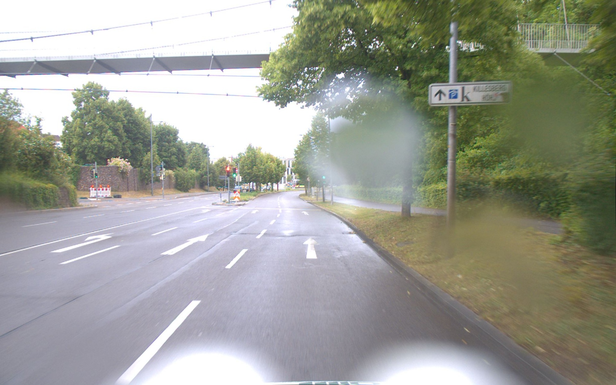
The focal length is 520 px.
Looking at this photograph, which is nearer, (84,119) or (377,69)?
(377,69)

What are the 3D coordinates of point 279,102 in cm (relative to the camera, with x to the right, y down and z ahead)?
(-105, -261, 1633)

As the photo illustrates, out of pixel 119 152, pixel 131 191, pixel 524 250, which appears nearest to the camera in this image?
pixel 524 250

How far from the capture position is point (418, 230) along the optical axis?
534 inches

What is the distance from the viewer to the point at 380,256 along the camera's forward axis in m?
12.2

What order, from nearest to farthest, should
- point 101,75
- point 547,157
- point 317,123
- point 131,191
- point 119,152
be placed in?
point 547,157 < point 101,75 < point 317,123 < point 131,191 < point 119,152

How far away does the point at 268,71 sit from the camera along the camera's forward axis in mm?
16534

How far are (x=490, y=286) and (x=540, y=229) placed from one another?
481 cm

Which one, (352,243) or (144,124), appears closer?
(352,243)

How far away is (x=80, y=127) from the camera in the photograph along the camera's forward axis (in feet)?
220

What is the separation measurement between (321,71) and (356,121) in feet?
16.7

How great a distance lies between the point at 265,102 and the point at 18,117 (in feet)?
80.8

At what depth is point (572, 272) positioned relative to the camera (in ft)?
20.9

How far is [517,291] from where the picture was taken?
630 cm

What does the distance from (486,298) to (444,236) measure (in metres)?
5.16

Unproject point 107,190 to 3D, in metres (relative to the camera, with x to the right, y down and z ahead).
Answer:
(-22.08, 0.11, 55.67)

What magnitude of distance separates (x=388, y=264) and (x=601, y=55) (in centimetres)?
635

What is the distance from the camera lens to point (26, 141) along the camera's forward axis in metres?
31.7

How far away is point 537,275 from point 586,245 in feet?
4.81

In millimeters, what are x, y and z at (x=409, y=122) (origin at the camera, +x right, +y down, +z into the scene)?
(2952, -1959, 15908)

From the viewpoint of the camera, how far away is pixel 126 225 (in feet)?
66.0

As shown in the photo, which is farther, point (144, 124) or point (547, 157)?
point (144, 124)

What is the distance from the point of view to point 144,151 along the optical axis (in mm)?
76936
